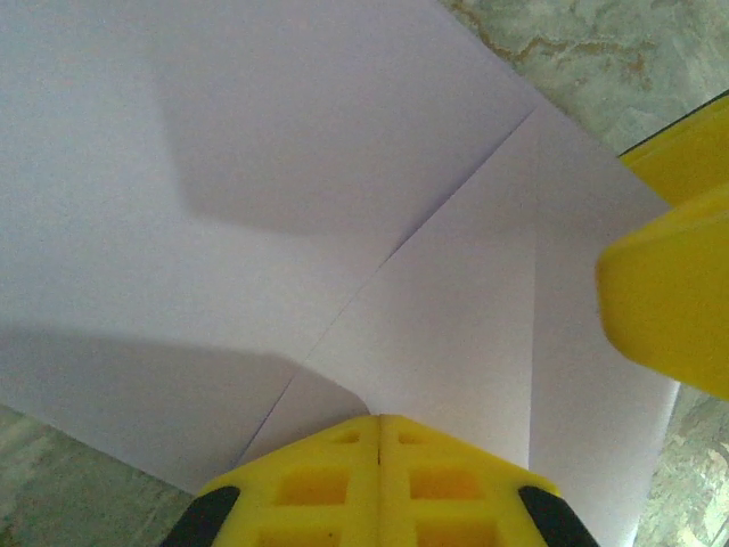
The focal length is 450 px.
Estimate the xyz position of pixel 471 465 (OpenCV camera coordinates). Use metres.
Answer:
(0.016, 0.030, 0.070)

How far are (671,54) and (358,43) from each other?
112 mm

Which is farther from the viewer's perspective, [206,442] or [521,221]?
[521,221]

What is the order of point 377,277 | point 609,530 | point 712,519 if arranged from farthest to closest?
point 712,519 → point 609,530 → point 377,277

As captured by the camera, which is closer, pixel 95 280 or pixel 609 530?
pixel 95 280

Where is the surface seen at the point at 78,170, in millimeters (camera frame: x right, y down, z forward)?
(-43, -15, 65)

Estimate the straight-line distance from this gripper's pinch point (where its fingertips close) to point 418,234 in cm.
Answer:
4.4

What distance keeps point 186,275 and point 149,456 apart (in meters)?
0.031

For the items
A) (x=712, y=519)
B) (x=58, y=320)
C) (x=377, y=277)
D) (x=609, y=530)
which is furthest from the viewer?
(x=712, y=519)

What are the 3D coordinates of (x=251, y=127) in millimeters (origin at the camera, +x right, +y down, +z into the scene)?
(-20, -25, 76)

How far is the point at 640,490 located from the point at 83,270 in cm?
15.7

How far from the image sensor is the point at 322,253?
0.085m

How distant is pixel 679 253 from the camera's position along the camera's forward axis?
51 mm

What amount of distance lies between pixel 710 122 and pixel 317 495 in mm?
106

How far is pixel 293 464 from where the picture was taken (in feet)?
0.233

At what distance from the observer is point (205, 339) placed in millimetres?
76

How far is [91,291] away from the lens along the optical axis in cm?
6.7

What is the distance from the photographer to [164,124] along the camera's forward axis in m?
0.070

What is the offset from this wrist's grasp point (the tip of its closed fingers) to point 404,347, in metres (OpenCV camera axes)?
(0.006, -0.020, 0.002)

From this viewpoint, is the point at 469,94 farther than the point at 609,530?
No

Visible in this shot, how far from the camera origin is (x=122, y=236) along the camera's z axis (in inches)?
2.71

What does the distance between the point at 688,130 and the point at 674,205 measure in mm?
16

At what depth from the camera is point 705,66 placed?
0.147 metres

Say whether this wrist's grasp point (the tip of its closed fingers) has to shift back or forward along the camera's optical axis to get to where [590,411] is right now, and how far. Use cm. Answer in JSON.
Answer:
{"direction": "forward", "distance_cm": 2.6}

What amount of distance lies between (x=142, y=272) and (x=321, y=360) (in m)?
0.035

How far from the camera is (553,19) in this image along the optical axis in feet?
0.363

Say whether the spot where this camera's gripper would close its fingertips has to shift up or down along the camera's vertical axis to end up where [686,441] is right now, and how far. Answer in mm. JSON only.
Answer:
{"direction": "down", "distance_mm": 27}
